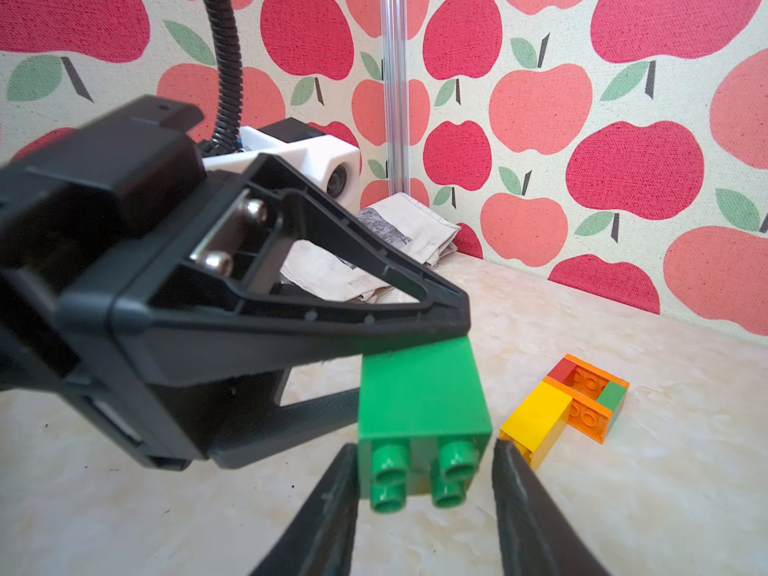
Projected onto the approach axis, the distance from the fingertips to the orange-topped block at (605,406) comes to 16.0 cm.
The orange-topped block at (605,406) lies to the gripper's right.
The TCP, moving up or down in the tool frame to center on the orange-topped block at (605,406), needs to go 14.9 cm down.
